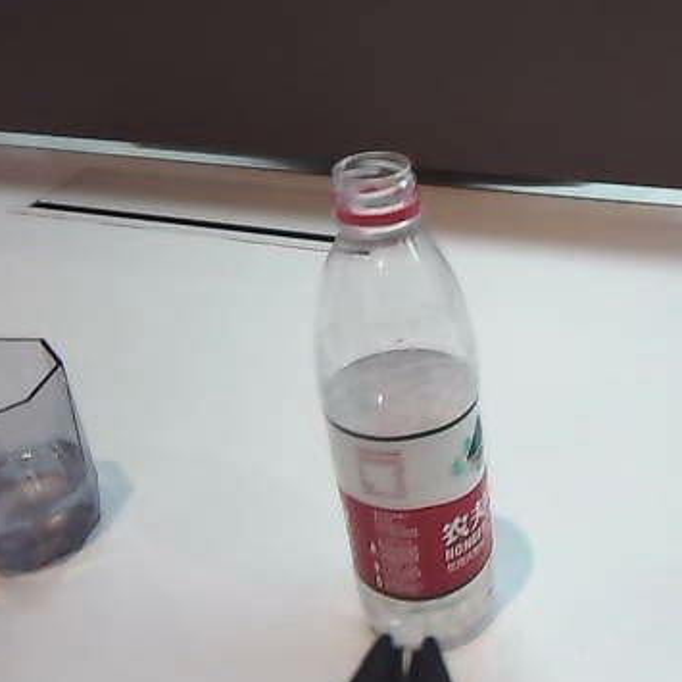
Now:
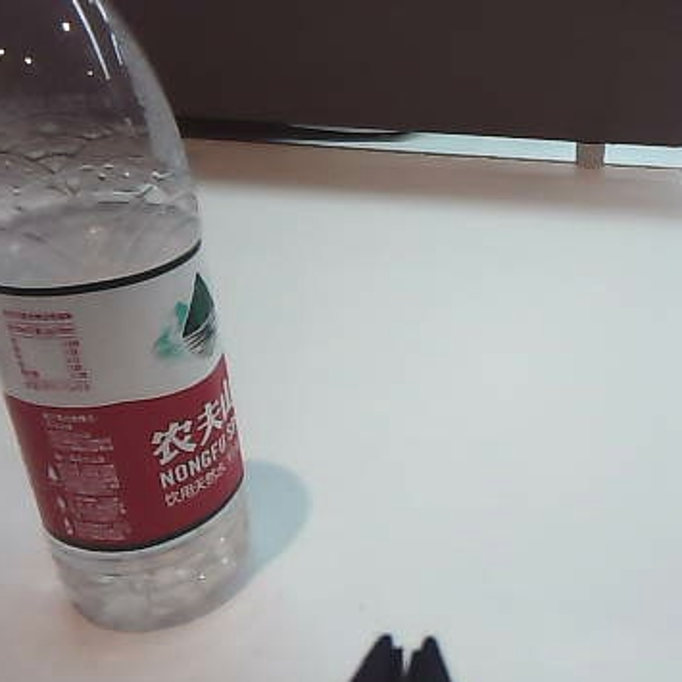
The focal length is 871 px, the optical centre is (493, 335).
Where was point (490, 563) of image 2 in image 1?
[677, 621]
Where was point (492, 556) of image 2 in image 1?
[679, 614]
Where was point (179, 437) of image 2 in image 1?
[459, 526]
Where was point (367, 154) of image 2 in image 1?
[554, 201]
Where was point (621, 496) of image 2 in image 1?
out of view
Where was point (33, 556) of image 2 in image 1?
[343, 587]
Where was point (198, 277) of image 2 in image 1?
[478, 417]
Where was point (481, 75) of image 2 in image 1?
[661, 139]
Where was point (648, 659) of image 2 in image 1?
out of view
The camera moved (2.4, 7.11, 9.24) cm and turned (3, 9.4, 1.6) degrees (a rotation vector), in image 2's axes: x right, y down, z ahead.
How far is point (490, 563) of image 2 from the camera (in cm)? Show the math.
Same point in image 1: (677, 621)
Lens distortion: small
Corrected for the turn = (677, 621) rotated by (-3, -9.4, -1.6) degrees = (542, 662)
Shift in y = 662 − 563 = 99 px
Pixels from centre = 662 − 335 = 327 px
Depth = (focal length × move down − pixels from centre × move ahead) ÷ shift = (871 × 7.11 − 327 × 9.24) ÷ 99 = (6192.81 − 3021.48) ÷ 99 = 3171.33 ÷ 99 = 32.0 cm
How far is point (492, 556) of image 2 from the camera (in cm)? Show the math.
Same point in image 1: (679, 614)
Lens distortion: small
Corrected for the turn = (679, 614) rotated by (-3, -9.4, -1.6) degrees = (544, 655)
Shift in y = 655 − 556 = 99 px
Pixels from centre = 655 − 335 = 320 px
Depth = (focal length × move down − pixels from centre × move ahead) ÷ shift = (871 × 7.11 − 320 × 9.24) ÷ 99 = (6192.81 − 2956.8) ÷ 99 = 3236.01 ÷ 99 = 32.7 cm
